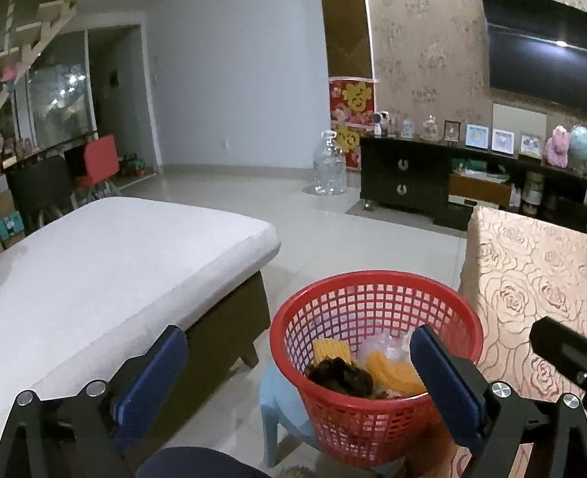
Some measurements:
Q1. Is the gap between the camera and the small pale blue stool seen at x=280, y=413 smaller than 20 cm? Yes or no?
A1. no

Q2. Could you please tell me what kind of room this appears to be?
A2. A home living room

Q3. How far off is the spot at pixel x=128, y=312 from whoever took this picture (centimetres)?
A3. about 35.7 cm

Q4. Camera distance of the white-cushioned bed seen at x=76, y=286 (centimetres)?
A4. about 40.7 cm

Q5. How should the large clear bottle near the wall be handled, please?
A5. Grip it firmly and keep it upright

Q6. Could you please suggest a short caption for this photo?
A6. Robot gripper approaching a basket indoors

